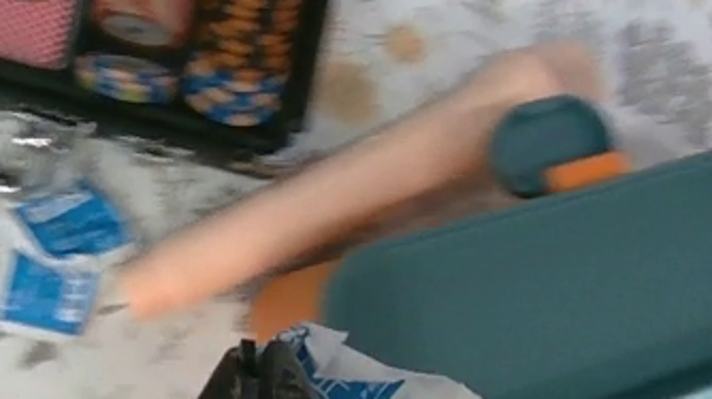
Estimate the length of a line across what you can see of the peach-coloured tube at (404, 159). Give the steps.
Actual size ≈ 23.1 cm
Edges: (133, 308), (591, 57)
Apparent size = √((591 - 133)² + (308 - 57)²) = 522 px
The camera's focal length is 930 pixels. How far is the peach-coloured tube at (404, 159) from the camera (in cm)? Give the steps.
Distance = focal length · actual size / apparent size = 930 · 23.1 / 522 = 41.2 cm
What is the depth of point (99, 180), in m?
0.399
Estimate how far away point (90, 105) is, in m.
0.360
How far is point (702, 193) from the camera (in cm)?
34.4
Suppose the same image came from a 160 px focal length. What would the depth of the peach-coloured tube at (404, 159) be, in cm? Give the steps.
Distance = focal length · actual size / apparent size = 160 · 23.1 / 522 = 7.1 cm
